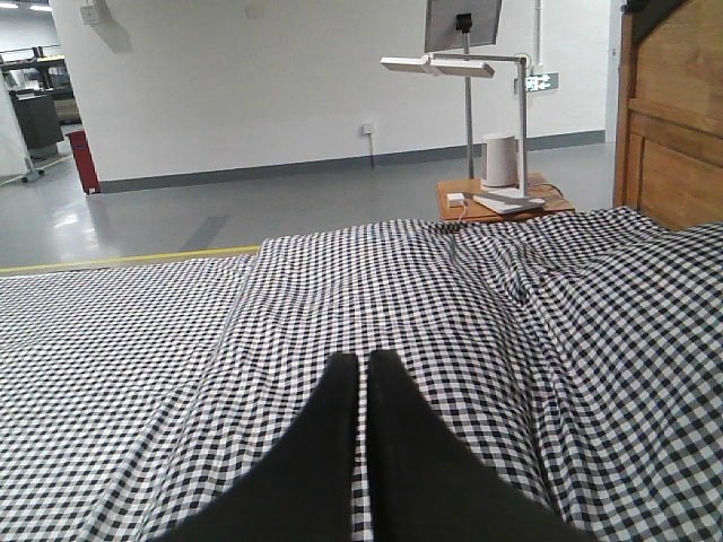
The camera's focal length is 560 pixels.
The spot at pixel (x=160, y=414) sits 36.2 inches from the camera.
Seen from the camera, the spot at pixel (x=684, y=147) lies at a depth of 45.6 inches.
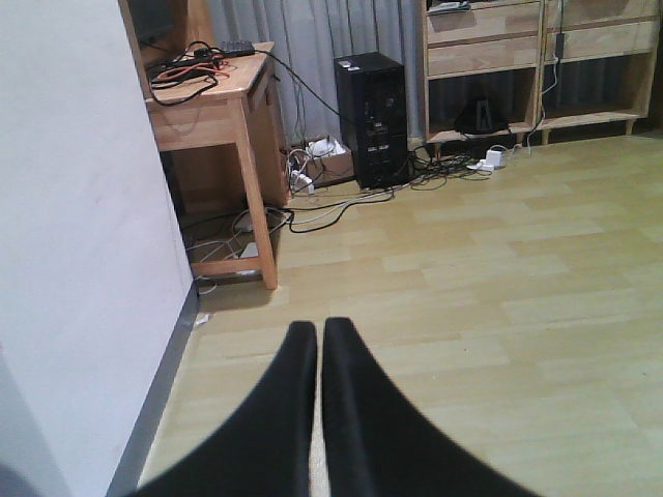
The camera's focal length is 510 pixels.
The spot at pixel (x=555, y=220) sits 82.0 inches from the camera.
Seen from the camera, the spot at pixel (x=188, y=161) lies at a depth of 97.3 inches.
